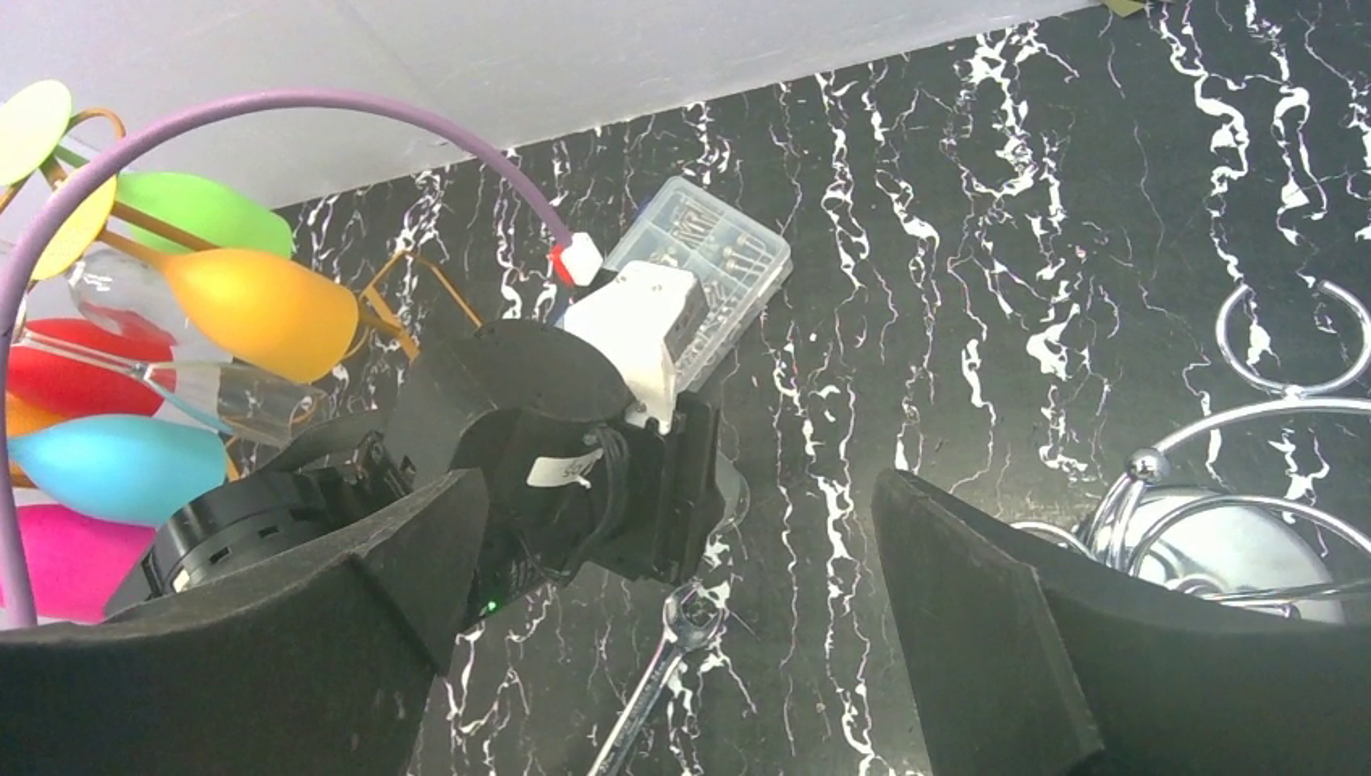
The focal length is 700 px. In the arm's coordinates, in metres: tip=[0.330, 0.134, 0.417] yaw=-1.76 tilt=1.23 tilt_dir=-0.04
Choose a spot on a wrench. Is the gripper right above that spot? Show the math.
Wrench: pixel (687, 637)
Where the gripper would land: (892, 587)
Gap right in the picture ≈ -0.157 m
Gap up in the picture ≈ -0.032 m
Picture right, in the arm's axes = (cos(yaw), sin(yaw)) = (cos(-1.76), sin(-1.76)) = (-0.188, -0.982)
Picture up, in the arm's axes = (-sin(yaw), cos(yaw)) = (0.982, -0.188)
Move = gap right × picture right + gap up × picture up = -0.157 × (-0.188, -0.982) + (-0.032) × (0.982, -0.188) = (-0.002, 0.160) m
Goal = tip + move = (0.330, 0.134) + (-0.002, 0.160) = (0.328, 0.294) m
Length of the move = √((-0.002)² + 0.160²) = 0.160 m
Lined up (within 0.02 m)? 0.160 ≥ 0.02, so no
